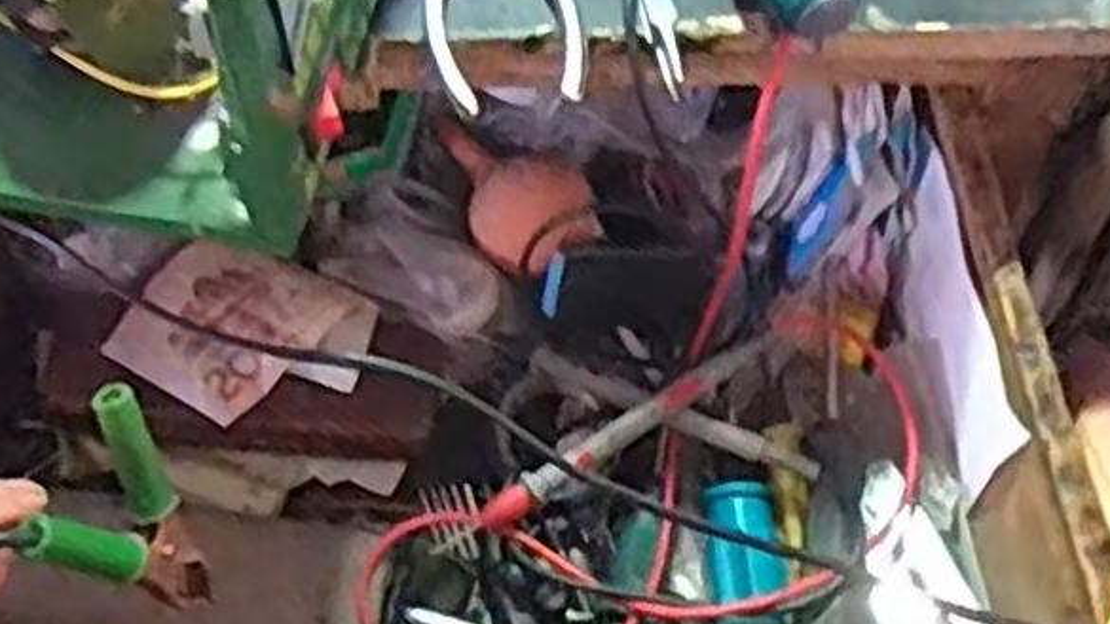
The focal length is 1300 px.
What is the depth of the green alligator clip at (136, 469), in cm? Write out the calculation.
Edges: (112, 382), (113, 584)
Real span: about 5.6 cm
Span in pixels = sqrt((113 - 112)^2 + (584 - 382)^2) = 202 px
Distance = focal length * real span / span in pixels = 1300 * 5.6 / 202 = 36.0 cm
